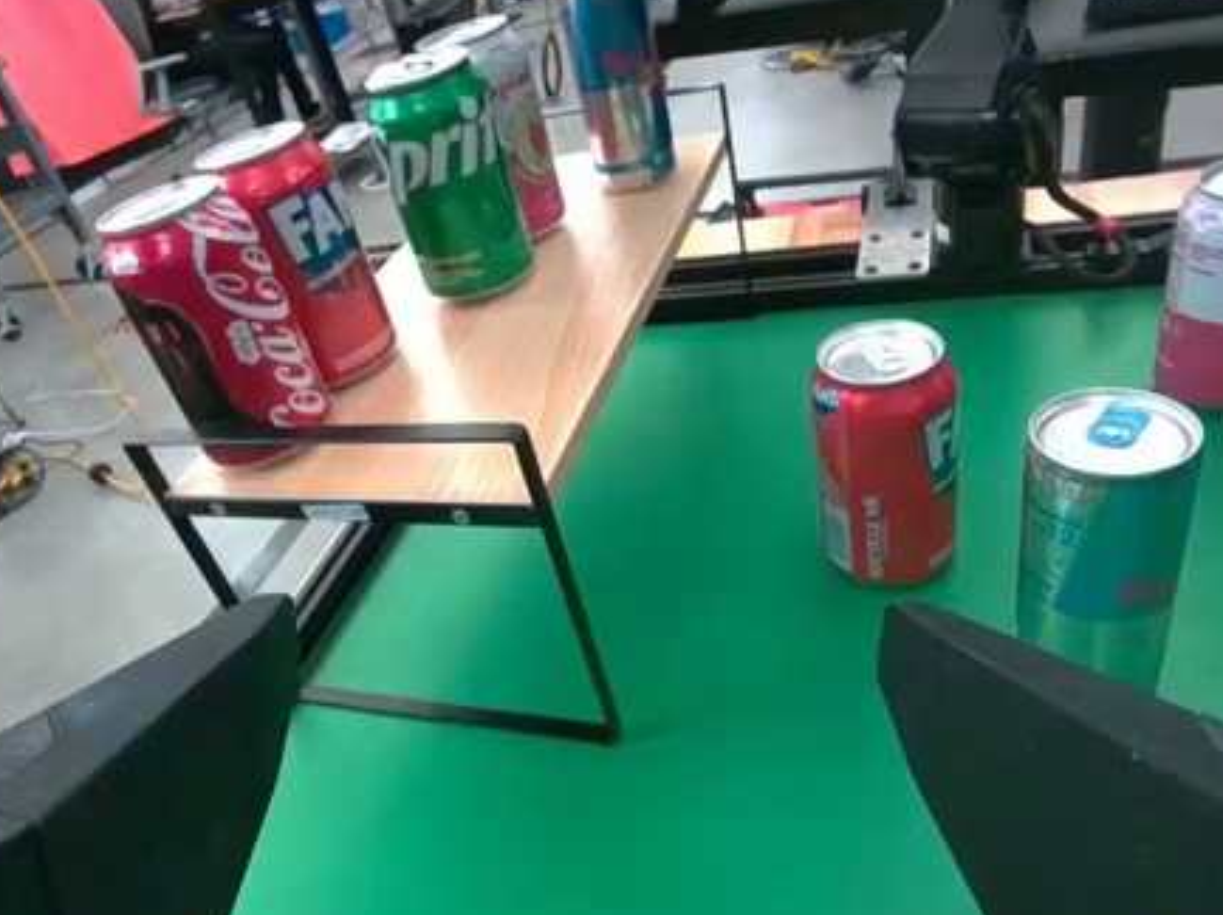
1. If the image were flipped so that left becomes right, which side of the red cola can located at (x=885, y=379) would the green soda can located at (x=433, y=105) be on, right or left?
right
2. Tracing a straight line with your finger from the green soda can located at (x=433, y=105) toward the red cola can located at (x=885, y=379), do you move left or right?
right
3. If x increases rightward in the image, is the image x of the blue can located at (x=597, y=21) minus the image x of the Coca-Cola can located at (x=190, y=261) positive or negative?
positive
4. Sharing only one half of the picture, right or left, which half would mostly leave out the Coca-Cola can located at (x=190, y=261)?
right
5. Rotating the picture 90 degrees counterclockwise, which would sit farther left, the Coca-Cola can located at (x=190, y=261) or the blue can located at (x=597, y=21)?
the blue can
